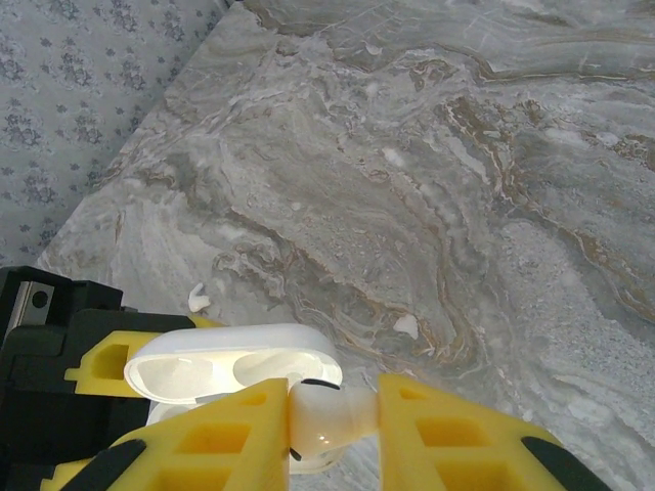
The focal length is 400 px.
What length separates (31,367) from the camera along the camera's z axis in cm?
11.6

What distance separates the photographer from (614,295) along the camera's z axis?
28.4 centimetres

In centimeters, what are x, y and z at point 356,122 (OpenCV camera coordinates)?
(3.1, -14.0, 45.4)

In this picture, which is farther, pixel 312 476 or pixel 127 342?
pixel 312 476

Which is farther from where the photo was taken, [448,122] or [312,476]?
[448,122]

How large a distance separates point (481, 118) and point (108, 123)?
1.840 ft

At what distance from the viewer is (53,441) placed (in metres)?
0.123

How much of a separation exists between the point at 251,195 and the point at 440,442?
41.5cm

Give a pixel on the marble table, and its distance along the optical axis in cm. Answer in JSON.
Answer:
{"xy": [461, 184], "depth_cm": 36.9}

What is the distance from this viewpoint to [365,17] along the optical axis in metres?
0.537

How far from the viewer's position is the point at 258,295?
39.6 cm

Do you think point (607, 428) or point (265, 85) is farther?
point (265, 85)

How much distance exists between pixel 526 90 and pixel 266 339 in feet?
1.311

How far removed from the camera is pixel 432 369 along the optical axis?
0.306 meters

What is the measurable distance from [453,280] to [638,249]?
0.437 feet

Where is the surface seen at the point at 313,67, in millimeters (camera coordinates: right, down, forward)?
(-21, -237, 529)

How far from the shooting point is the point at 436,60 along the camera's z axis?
0.453 metres

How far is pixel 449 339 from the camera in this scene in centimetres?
31.2
